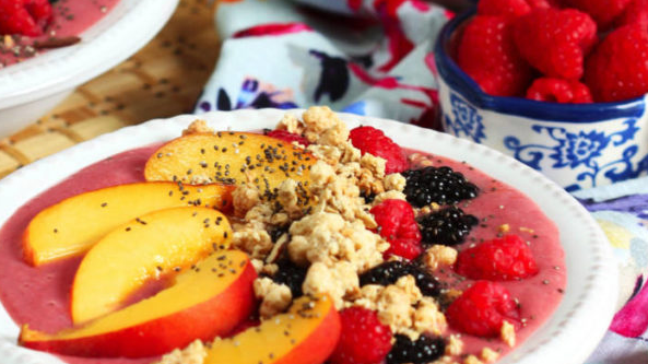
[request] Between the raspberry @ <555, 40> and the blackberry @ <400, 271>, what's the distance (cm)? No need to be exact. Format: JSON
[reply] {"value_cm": 15}
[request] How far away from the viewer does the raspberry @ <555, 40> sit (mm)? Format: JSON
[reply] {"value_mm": 690}
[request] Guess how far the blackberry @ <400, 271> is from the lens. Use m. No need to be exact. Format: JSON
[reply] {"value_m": 0.57}
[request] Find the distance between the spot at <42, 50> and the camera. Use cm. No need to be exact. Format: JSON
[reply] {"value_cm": 71}
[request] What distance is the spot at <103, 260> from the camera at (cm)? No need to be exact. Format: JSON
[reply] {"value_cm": 57}
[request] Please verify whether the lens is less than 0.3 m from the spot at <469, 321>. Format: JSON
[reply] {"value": false}
